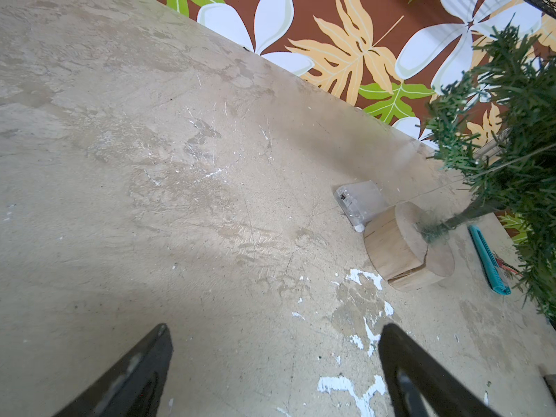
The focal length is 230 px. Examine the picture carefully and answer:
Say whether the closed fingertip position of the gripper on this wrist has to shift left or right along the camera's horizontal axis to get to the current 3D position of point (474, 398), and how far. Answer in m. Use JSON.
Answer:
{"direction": "right", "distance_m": 0.052}

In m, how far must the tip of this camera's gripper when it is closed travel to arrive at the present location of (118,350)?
0.106

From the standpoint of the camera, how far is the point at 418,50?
1.562 feet

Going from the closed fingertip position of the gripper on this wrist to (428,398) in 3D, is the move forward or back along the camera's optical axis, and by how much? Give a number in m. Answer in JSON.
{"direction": "back", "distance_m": 0.027}

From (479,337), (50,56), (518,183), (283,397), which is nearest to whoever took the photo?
(283,397)

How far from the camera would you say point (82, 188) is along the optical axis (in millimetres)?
172

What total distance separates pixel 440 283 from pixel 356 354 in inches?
7.93

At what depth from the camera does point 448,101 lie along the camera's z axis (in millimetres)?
157

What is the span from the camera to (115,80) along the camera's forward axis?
0.791 feet

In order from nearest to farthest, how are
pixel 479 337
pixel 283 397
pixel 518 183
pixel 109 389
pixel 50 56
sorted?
pixel 109 389 → pixel 283 397 → pixel 518 183 → pixel 50 56 → pixel 479 337

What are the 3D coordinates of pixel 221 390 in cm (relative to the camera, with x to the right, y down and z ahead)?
(-3.6, 10.9, 15.1)

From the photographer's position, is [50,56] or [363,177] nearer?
[50,56]

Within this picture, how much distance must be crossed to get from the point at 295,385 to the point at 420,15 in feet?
1.900

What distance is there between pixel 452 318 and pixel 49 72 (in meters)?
0.509

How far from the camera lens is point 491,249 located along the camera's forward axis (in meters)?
0.484

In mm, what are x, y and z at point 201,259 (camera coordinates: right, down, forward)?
(-61, 38, 187)

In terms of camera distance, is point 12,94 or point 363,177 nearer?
point 12,94

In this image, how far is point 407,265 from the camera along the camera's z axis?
253 millimetres

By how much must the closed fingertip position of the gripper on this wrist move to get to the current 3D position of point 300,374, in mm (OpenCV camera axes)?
(17, 69, 83)

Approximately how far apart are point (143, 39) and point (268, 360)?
37.3 cm

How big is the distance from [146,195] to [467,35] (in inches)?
25.18

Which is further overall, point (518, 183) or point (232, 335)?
point (518, 183)

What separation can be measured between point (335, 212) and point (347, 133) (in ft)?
0.671

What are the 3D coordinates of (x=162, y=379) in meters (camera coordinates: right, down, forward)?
(-0.044, 0.061, 0.089)

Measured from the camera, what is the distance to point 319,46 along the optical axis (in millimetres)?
453

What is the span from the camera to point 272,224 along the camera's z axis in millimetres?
241

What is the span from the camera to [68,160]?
17.8 centimetres
